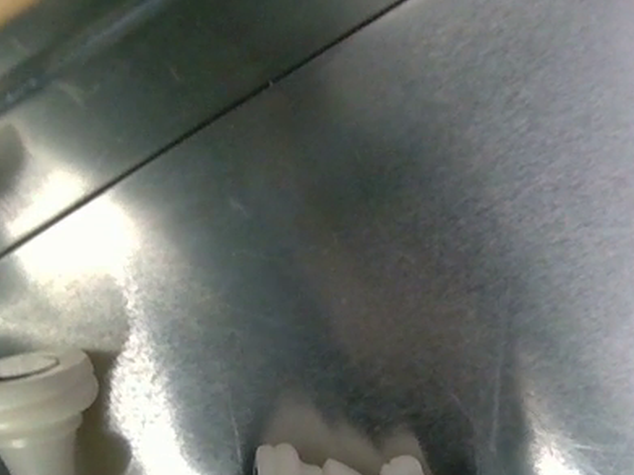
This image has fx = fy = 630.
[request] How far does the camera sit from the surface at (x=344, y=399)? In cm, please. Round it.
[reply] Close to 10 cm.
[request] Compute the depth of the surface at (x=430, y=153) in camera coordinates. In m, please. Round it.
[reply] Approximately 0.10 m.
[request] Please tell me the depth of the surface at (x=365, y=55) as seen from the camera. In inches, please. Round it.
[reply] 4 in or so.
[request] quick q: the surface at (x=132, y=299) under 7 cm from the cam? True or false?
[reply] False
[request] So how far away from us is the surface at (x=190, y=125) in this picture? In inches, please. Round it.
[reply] About 4 in from the camera.
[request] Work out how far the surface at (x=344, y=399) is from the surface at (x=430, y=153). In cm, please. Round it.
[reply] roughly 4 cm
